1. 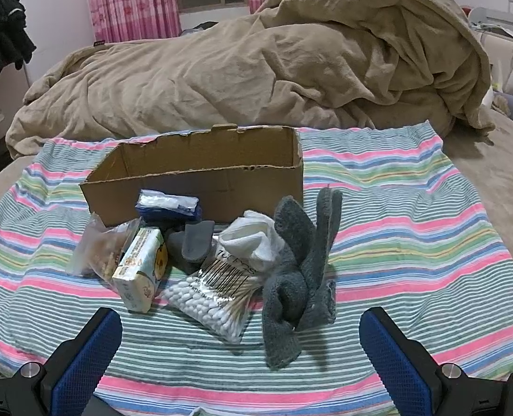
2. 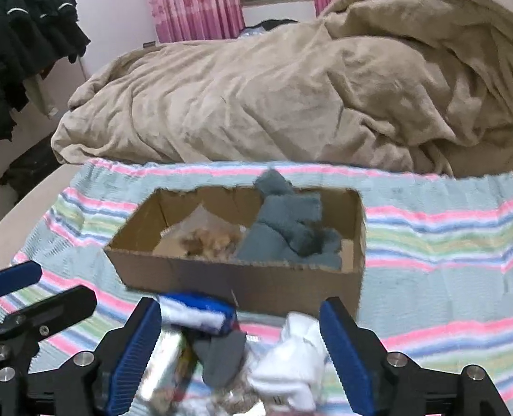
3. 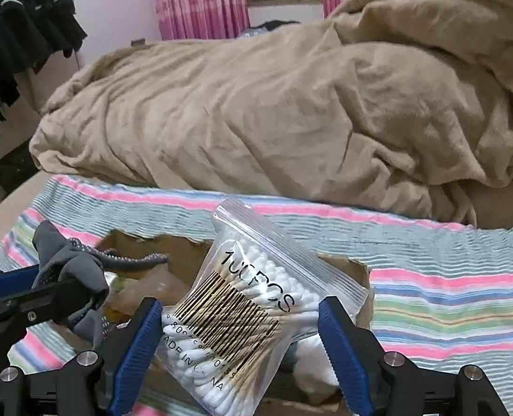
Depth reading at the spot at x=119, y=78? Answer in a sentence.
The photo places the spot at x=119, y=78 at a depth of 581 mm.
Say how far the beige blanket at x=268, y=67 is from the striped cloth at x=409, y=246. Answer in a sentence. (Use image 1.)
Between the beige blanket at x=268, y=67 and the striped cloth at x=409, y=246, the distance is 391 mm.
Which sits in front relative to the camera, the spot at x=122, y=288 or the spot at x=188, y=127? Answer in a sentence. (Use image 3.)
Of the spot at x=122, y=288 and the spot at x=188, y=127, nearest the camera position is the spot at x=122, y=288.
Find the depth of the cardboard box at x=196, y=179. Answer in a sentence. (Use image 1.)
Measured from the camera, the cardboard box at x=196, y=179 is 289 mm away.
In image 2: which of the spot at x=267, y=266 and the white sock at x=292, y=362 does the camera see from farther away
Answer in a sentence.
Of the two, the spot at x=267, y=266 and the white sock at x=292, y=362, the farther is the spot at x=267, y=266.
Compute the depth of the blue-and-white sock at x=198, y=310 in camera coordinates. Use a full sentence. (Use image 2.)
The distance from the camera to the blue-and-white sock at x=198, y=310 comes out to 200 mm.
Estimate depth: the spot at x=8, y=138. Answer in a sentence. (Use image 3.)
The spot at x=8, y=138 lies at roughly 1272 mm from the camera.
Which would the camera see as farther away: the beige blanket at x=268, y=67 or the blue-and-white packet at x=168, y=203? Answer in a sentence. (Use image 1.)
Out of the beige blanket at x=268, y=67 and the blue-and-white packet at x=168, y=203, the one further from the camera is the beige blanket.
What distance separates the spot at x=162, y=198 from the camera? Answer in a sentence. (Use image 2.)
From the lens, the spot at x=162, y=198 is about 374 mm away.
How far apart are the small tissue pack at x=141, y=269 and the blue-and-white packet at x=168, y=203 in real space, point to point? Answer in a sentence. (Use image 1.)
As the crow flies, the small tissue pack at x=141, y=269 to the blue-and-white packet at x=168, y=203 is 63 mm.
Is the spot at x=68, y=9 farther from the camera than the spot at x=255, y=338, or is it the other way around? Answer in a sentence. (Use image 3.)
Of the pair the spot at x=68, y=9 and the spot at x=255, y=338, the one farther out is the spot at x=68, y=9.
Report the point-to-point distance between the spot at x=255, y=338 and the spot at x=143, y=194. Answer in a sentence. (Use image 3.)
Between the spot at x=255, y=338 and the spot at x=143, y=194, the distance is 351 mm.
